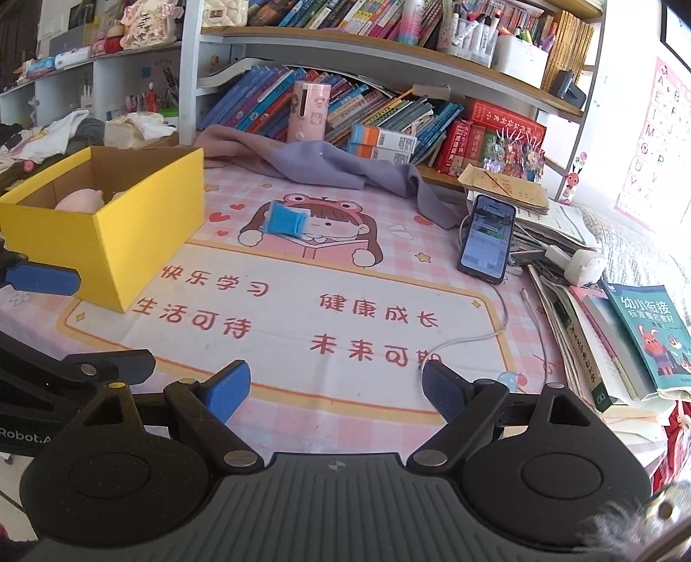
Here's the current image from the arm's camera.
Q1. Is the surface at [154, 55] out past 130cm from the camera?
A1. no

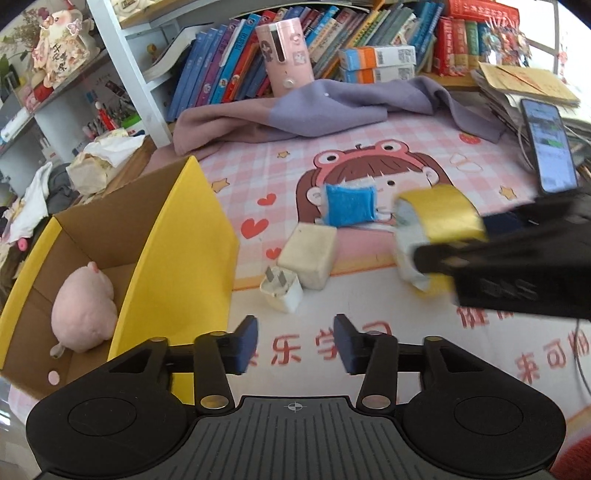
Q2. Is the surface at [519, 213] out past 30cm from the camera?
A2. no

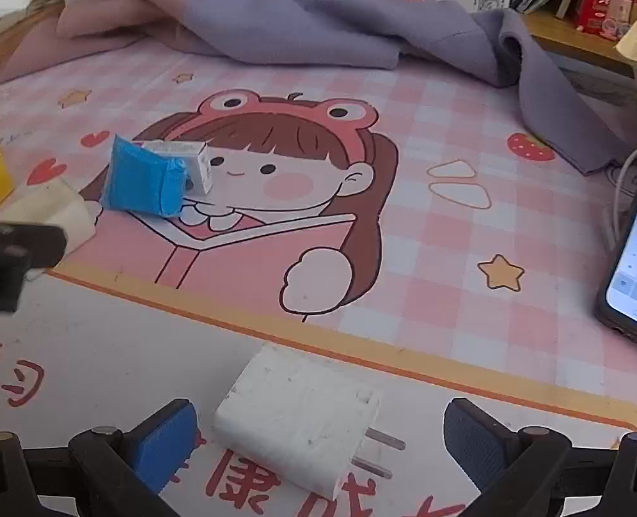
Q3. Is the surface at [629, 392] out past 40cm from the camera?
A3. no

